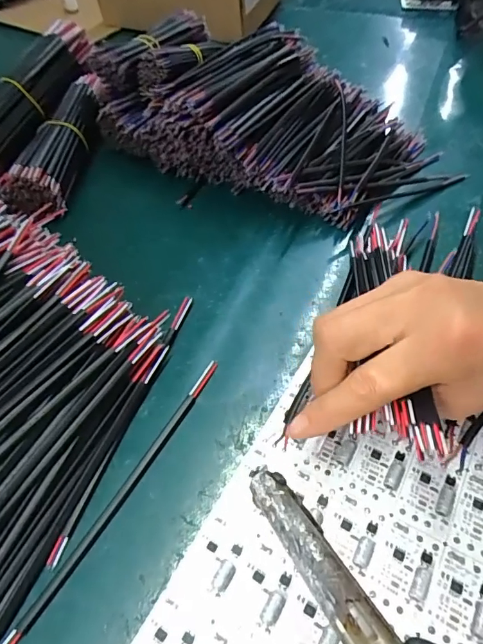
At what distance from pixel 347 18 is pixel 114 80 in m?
0.363

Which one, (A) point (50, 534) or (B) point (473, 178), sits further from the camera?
(B) point (473, 178)

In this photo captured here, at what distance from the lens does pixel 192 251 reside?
1.138ft

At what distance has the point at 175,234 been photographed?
14.24 inches

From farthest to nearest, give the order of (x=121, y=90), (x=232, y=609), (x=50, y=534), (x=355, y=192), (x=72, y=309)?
(x=121, y=90) → (x=355, y=192) → (x=72, y=309) → (x=50, y=534) → (x=232, y=609)

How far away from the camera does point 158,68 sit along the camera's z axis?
1.364 ft

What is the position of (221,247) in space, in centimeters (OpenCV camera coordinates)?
(-1.6, -5.8, 34.9)

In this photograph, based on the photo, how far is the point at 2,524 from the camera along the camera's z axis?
0.697 feet

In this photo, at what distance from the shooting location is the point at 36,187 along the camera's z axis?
1.176 ft

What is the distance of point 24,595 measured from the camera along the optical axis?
0.667 ft

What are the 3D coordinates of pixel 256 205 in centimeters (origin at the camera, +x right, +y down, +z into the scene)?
(1.3, -9.8, 37.8)

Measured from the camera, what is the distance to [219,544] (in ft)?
0.700

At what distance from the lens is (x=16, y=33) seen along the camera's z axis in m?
0.628

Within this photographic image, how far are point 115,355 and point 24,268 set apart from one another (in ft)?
0.250

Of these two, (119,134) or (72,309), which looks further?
(119,134)

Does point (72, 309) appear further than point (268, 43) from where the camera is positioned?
No

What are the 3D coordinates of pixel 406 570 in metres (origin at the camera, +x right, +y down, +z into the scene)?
(0.074, 0.111, 0.200)

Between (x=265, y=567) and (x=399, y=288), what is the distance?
14.2 cm

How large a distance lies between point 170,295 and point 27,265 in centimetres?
9.4

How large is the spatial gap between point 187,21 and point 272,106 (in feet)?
0.652

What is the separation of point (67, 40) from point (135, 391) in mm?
366

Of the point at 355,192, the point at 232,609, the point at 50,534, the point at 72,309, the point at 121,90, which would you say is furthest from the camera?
the point at 121,90

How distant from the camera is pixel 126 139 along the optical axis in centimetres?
41.0
